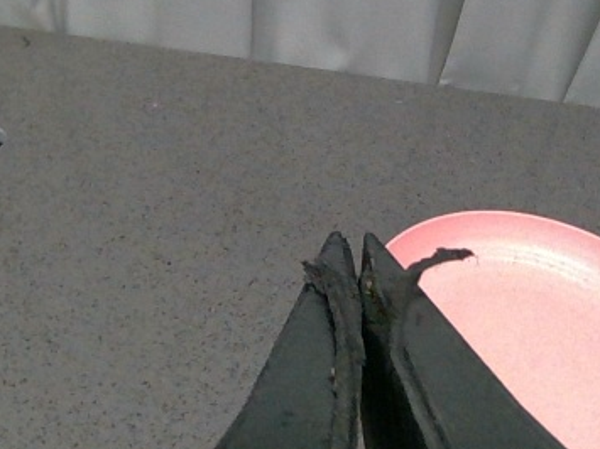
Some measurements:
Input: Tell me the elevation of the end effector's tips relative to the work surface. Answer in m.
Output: 0.276 m
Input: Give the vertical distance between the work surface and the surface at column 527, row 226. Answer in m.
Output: 0.026 m
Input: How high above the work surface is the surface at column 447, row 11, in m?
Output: 0.082 m
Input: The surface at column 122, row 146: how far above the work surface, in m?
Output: 0.000 m
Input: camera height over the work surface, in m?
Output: 0.348 m
